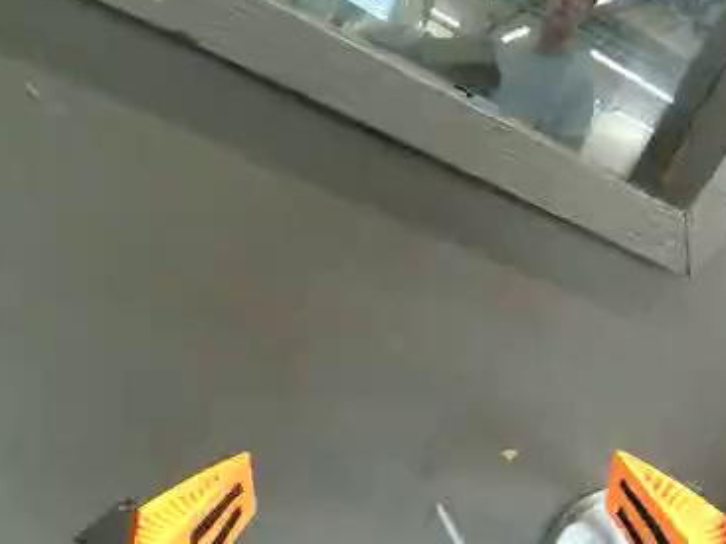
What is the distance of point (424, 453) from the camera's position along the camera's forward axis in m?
0.218

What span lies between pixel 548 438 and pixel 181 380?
6.79 inches

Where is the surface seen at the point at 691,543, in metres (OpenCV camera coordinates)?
(0.089, 0.072, 0.107)

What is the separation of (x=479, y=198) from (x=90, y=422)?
198mm

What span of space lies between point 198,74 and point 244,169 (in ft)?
0.103

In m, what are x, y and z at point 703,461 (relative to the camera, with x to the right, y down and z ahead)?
(0.172, 0.094, 0.207)

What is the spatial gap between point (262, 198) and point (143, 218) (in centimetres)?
4.5

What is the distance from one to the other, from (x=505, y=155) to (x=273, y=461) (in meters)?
0.171

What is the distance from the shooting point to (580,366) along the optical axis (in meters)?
0.198

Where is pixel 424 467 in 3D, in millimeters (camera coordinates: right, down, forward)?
(30, 97, 221)

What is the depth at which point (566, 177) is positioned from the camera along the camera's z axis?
17.2cm

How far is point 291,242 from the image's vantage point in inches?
7.56

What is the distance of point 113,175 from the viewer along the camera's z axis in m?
0.190

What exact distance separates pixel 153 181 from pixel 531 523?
0.776ft

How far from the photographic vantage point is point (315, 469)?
0.737 ft

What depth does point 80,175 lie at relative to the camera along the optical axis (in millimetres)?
191

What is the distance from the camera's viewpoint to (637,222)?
0.573 feet

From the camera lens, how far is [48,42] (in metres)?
0.178
